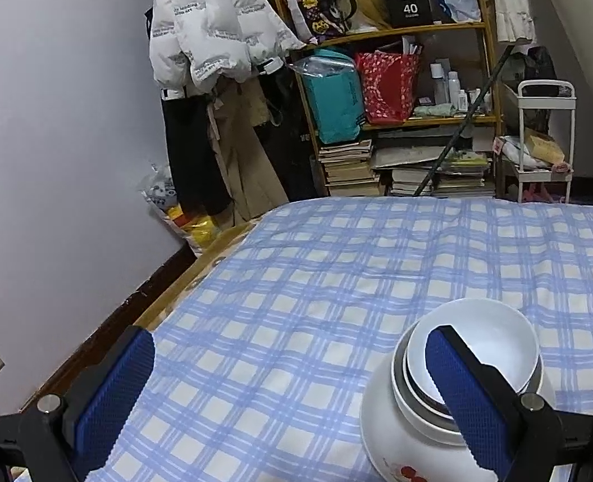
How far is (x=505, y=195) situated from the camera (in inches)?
44.32

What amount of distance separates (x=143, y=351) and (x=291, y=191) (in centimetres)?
129.3

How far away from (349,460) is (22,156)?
1177mm

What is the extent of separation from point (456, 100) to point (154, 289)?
1356 mm

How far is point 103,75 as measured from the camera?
3.399 feet

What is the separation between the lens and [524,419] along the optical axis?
58mm

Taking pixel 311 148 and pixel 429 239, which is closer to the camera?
pixel 429 239

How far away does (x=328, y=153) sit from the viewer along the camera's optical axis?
1216 millimetres

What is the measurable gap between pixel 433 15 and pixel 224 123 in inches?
31.94

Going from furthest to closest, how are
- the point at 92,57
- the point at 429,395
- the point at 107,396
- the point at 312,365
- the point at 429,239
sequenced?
1. the point at 92,57
2. the point at 429,239
3. the point at 312,365
4. the point at 429,395
5. the point at 107,396

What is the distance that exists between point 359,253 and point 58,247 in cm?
100.1

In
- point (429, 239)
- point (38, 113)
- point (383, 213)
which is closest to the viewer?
point (429, 239)

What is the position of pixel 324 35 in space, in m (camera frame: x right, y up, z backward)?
(0.099, 0.694, -1.027)

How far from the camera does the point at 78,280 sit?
1.040m

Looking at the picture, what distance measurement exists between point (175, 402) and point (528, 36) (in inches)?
47.54

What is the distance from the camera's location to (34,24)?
0.753 meters

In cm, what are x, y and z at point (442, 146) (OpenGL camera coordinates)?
(52.8, 33.9, -114.4)

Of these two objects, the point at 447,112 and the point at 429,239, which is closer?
the point at 429,239

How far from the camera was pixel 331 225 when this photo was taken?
0.623 metres

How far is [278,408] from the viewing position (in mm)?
332

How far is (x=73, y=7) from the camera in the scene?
0.861m

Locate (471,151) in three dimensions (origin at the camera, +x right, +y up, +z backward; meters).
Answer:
(0.640, 0.323, -1.123)

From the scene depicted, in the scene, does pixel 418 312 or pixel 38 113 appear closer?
pixel 418 312
